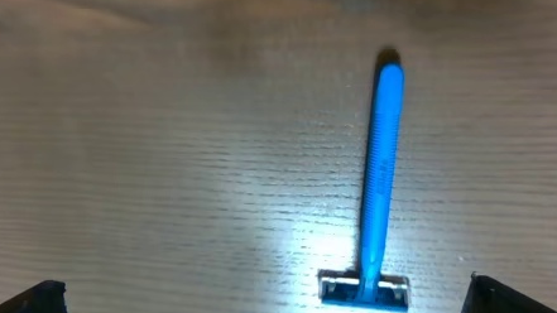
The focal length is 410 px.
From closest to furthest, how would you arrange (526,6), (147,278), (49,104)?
1. (526,6)
2. (49,104)
3. (147,278)

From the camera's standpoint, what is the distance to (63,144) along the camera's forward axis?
0.195 metres

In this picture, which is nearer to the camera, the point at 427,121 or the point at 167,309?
the point at 427,121

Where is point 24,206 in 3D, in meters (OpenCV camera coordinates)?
(-0.134, 0.026, 0.208)

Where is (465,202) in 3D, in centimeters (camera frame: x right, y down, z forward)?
(8.2, 2.0, 18.5)

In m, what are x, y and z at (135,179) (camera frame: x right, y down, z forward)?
(-0.070, 0.011, 0.197)

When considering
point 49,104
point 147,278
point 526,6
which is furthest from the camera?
point 147,278

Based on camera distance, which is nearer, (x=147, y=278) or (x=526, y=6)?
(x=526, y=6)

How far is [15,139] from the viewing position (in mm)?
197

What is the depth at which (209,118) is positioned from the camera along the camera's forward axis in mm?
184

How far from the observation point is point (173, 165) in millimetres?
193

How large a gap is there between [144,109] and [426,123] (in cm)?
12.4

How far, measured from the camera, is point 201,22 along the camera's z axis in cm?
17.2

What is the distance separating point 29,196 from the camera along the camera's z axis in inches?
8.10

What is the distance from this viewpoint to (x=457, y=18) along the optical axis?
0.534 ft

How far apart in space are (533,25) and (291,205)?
12.2 centimetres

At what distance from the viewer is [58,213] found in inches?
8.16

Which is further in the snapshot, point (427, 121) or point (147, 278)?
point (147, 278)

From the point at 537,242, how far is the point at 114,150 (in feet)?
0.651

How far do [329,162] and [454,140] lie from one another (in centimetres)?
5.3

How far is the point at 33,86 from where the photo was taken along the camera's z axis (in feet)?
0.616

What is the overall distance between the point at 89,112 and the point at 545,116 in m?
0.198

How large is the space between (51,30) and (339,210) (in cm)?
15.4
